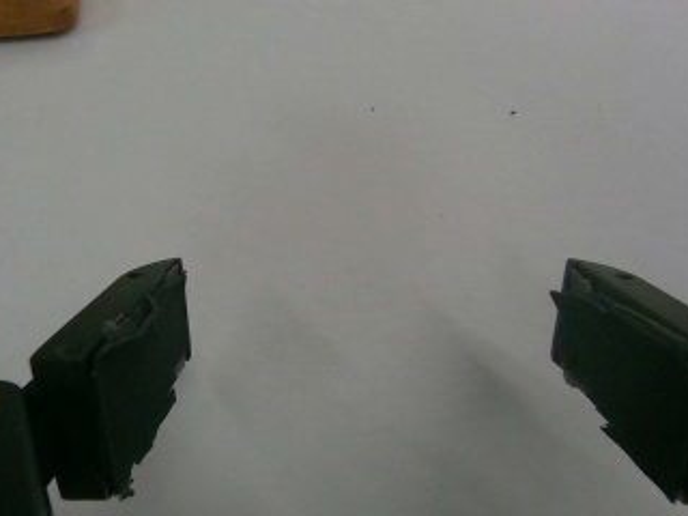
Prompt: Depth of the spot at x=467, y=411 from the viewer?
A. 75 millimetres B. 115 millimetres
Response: B. 115 millimetres

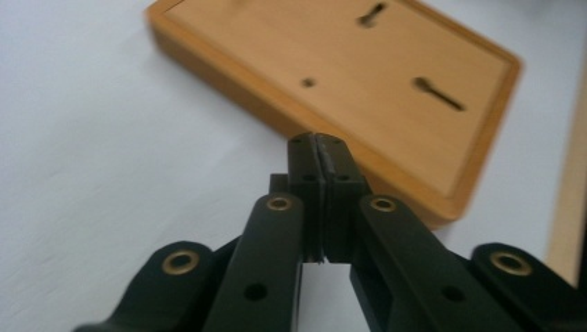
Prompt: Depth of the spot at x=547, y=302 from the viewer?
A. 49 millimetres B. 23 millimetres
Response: A. 49 millimetres

